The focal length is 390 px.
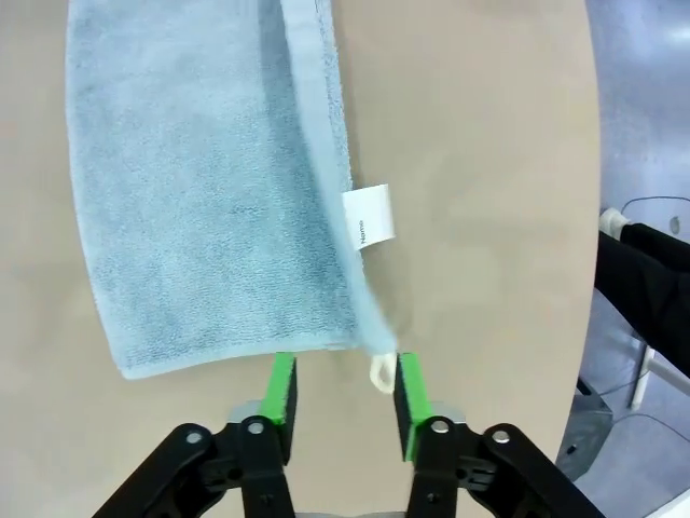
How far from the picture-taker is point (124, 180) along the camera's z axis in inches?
7.74

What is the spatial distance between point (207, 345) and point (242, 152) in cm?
11.5

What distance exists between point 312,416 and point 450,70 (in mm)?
230

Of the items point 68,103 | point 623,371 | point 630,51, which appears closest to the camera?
point 68,103

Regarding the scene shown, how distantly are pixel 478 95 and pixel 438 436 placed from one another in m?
0.191

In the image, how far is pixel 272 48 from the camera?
0.190 m

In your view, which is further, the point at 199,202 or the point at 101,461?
the point at 101,461

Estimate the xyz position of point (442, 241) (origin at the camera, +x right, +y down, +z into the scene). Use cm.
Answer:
(5.6, -1.6, 22.5)

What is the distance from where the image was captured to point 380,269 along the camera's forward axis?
0.736 feet

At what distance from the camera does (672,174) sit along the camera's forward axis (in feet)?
3.897

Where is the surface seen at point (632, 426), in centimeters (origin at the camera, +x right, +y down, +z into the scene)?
(142.5, 79.3, 145.6)

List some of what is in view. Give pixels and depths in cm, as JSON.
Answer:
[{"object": "white label", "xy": [368, 216], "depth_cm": 21.5}, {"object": "towel", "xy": [206, 183], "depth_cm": 20.3}]

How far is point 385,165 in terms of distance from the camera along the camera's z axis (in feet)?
0.693

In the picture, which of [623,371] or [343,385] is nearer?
[343,385]

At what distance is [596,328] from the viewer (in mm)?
1286

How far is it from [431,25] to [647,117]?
1.535 m

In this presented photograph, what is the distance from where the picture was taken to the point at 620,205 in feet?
3.896

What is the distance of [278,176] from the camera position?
0.677 ft
